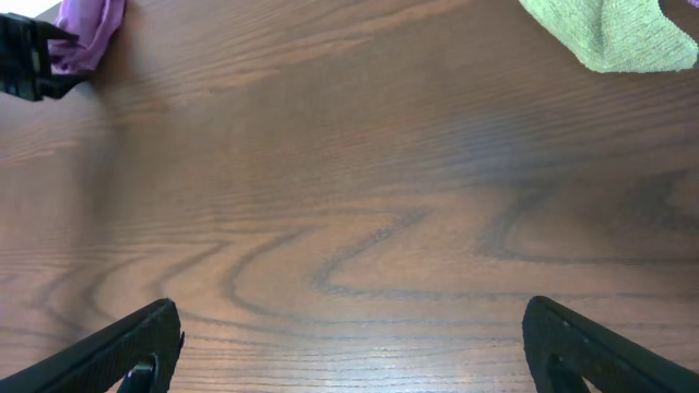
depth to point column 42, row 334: 42.2 centimeters
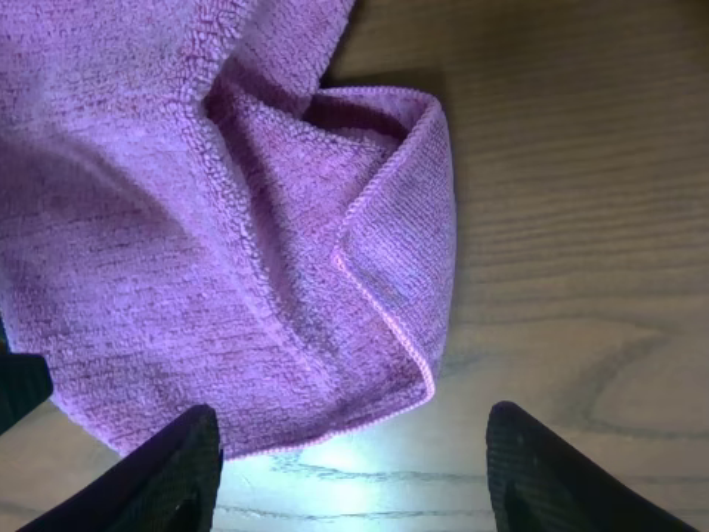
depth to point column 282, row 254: 20.6 centimeters
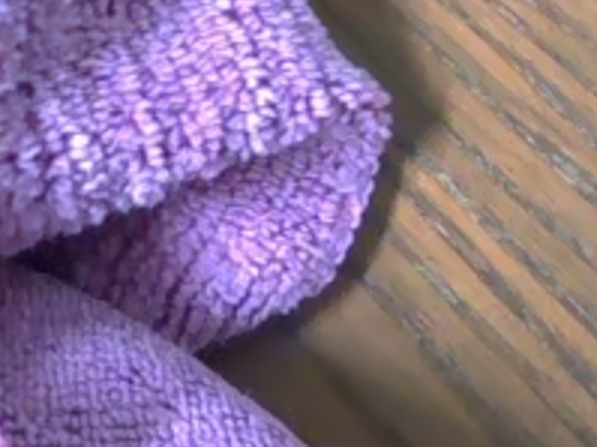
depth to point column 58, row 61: 10.0 centimeters
